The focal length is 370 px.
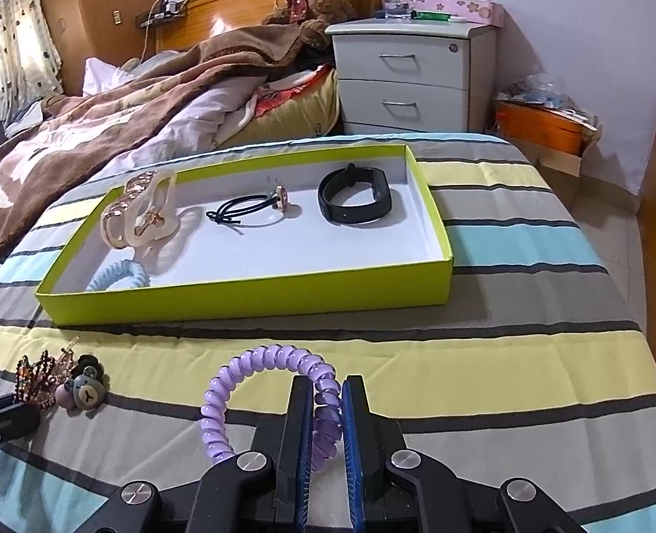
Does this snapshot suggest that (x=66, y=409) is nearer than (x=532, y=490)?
No

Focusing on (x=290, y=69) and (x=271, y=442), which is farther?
(x=290, y=69)

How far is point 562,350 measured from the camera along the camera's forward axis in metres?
0.167

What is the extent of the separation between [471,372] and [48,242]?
0.421 meters

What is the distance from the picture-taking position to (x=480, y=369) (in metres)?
0.169

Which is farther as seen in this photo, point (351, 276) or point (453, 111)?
point (453, 111)

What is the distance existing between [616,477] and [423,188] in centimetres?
20.9

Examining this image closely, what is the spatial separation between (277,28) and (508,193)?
3.616 ft

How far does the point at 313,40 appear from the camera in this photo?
0.977 meters

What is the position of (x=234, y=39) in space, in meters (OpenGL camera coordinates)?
(-0.292, 0.732, -1.013)

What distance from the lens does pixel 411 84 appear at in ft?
2.928

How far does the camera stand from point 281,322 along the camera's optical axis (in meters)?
0.207

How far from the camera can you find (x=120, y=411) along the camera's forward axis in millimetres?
170

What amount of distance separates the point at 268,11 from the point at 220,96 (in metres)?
0.929

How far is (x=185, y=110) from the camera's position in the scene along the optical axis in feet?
2.453

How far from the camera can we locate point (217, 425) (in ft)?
0.403

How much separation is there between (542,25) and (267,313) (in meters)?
1.322

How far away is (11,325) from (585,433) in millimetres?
410

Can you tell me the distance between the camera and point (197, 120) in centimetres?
72.4

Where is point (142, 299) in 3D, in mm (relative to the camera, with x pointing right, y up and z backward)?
(-108, -18, -199)

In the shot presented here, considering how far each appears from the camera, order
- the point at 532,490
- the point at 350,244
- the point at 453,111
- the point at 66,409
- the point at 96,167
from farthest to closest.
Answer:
the point at 453,111 → the point at 96,167 → the point at 350,244 → the point at 66,409 → the point at 532,490

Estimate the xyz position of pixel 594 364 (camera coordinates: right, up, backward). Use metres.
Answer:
(0.142, -0.049, -0.157)

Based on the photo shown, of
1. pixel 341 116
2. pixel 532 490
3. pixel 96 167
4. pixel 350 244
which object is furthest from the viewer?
pixel 341 116
